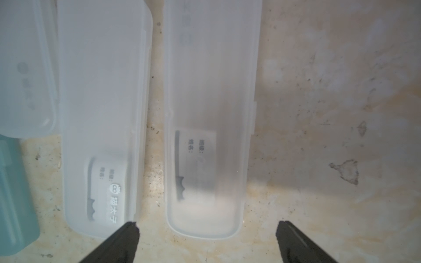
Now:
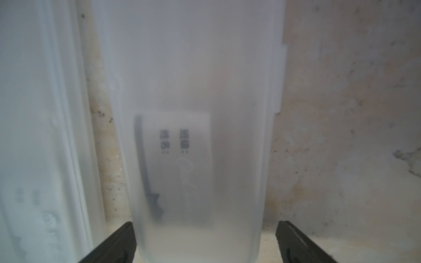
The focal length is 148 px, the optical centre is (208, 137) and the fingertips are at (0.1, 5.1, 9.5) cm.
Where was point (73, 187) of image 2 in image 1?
[131, 170]
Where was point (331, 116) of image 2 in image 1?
[288, 139]
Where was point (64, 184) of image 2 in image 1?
[128, 168]
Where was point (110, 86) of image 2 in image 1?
[165, 113]
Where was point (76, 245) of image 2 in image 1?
[126, 209]
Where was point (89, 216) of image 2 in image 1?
[136, 191]
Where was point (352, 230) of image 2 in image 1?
[309, 217]
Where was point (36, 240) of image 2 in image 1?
[103, 202]
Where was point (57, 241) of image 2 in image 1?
[117, 204]
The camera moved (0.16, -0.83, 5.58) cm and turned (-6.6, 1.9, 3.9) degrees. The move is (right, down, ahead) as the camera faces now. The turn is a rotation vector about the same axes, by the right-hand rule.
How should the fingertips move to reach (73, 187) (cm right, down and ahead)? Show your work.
Match in image 1: (131, 170)
Lens distortion: small
Without the rotation = (131, 170) rotated by (6.6, -1.9, -3.9) degrees = (128, 158)
Shift in x = 128 − 73 = 55 px
Pixels from centre = 128 − 208 = -80 px
Depth = (focal length × move right − pixels from centre × move ahead) ÷ shift = (148 × 0.16 − (-80) × 5.58) ÷ 55 = (23.68 − (-446.4)) ÷ 55 = 470.08 ÷ 55 = 8.5 cm
Right of the camera ≈ -7.8 cm
Down from the camera ≈ 2.7 cm
From the fingertips = (right, down, depth) − fingertips = (-7.8, 2.7, 8.5) − (0.1, 5.1, 9.5) = (-7.9, -2.4, -1.0) cm
Would the fingertips close on that exact spot? no
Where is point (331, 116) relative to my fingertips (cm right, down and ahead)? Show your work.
Match in image 1: (288, 139)
Lens distortion: small
Without the rotation = (288, 139) rotated by (6.6, -1.9, -3.9) degrees = (282, 117)
Shift in x = 282 − 331 = -49 px
Pixels from centre = 282 − 208 = 74 px
Depth = (focal length × move right − pixels from centre × move ahead) ÷ shift = (148 × 0.16 − 74 × 5.58) ÷ (-49) = (23.68 − 412.92) ÷ (-49) = -389.24 ÷ (-49) = 7.9 cm
Right of the camera = (x − centre x) × depth ÷ focal length = (331 − 208) × 7.9 ÷ 148 = 6.6 cm
Down from the camera = (y − centre y) × depth ÷ focal length = (116 − 137) × 7.9 ÷ 148 = -1.1 cm
From the fingertips = (right, down, depth) − fingertips = (6.6, -1.1, 7.9) − (0.1, 5.1, 9.5) = (6.5, -6.2, -1.6) cm
Would the fingertips close on that exact spot? no
